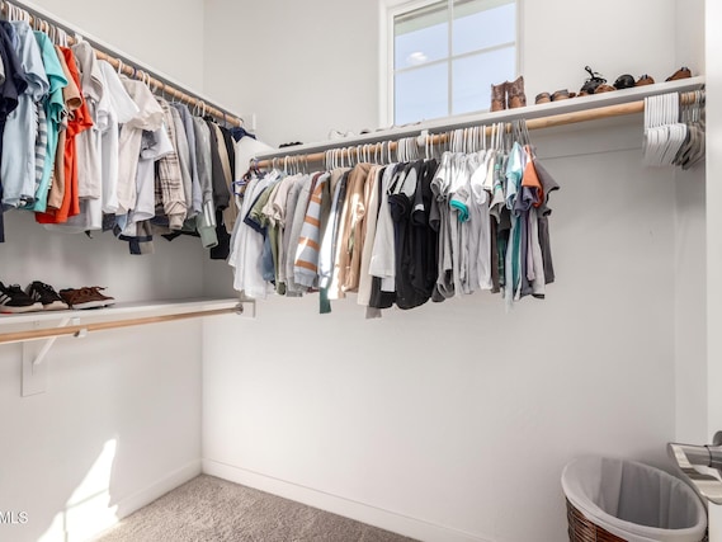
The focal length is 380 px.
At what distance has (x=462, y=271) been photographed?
1308 millimetres

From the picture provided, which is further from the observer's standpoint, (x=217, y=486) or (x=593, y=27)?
(x=217, y=486)

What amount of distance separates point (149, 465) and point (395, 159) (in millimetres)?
2005

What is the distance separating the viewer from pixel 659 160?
4.22 feet

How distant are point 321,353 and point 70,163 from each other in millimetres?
1347

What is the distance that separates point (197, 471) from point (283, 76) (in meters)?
2.39

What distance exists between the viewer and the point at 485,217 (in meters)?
1.31

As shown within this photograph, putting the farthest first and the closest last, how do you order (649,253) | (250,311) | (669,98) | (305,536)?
1. (250,311)
2. (305,536)
3. (649,253)
4. (669,98)

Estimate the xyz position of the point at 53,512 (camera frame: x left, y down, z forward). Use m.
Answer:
(1.30, 1.02, 1.57)

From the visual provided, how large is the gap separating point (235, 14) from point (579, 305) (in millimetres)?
2467

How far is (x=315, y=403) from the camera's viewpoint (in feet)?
6.63

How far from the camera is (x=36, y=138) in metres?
1.16

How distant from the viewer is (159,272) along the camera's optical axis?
207cm

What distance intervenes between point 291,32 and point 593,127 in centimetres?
164

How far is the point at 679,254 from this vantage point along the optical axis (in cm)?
142

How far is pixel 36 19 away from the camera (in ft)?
4.25

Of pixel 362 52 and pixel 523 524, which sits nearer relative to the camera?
pixel 523 524

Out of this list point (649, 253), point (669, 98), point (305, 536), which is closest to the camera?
point (669, 98)

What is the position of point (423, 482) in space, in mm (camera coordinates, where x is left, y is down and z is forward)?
(-286, 985, 1797)

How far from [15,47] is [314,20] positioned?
143 centimetres

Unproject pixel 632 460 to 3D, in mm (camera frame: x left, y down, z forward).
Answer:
(-1020, 712, 1493)

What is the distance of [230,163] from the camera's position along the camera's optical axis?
1.93 m

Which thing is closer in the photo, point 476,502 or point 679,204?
point 679,204
